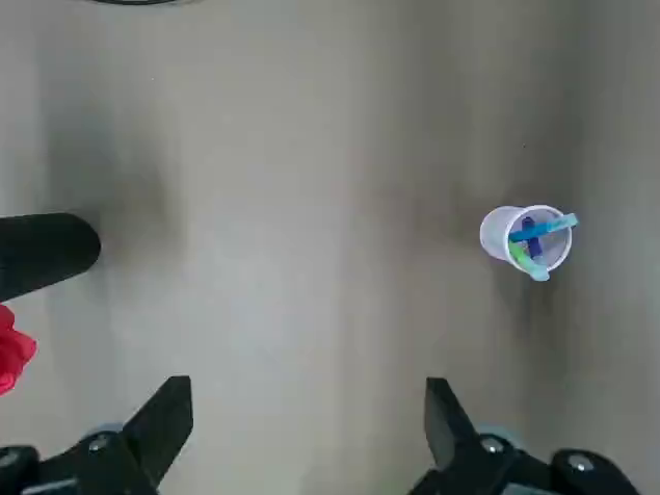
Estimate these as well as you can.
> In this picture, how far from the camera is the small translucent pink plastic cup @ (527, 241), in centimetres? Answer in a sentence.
The z-distance from the camera to the small translucent pink plastic cup @ (527, 241) is 57.7cm.
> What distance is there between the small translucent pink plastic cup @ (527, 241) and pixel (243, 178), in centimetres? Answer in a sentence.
The segment joining the small translucent pink plastic cup @ (527, 241) and pixel (243, 178) has a length of 42.3cm.
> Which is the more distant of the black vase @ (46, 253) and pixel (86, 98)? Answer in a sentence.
When the black vase @ (46, 253) and pixel (86, 98) are compared by camera distance, the farther is pixel (86, 98).
